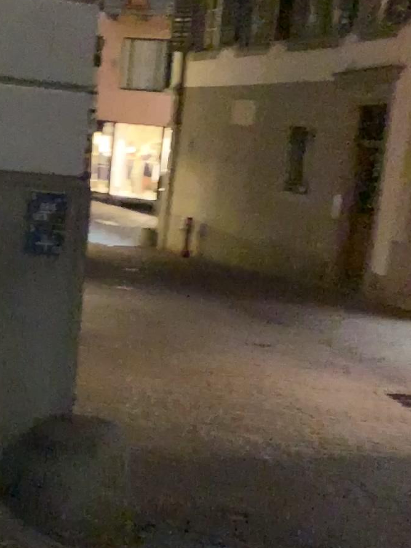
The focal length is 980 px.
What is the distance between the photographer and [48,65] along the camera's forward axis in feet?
11.7

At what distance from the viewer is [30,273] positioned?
3.61 m

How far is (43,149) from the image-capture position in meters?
3.60

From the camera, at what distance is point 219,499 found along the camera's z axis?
4393 mm
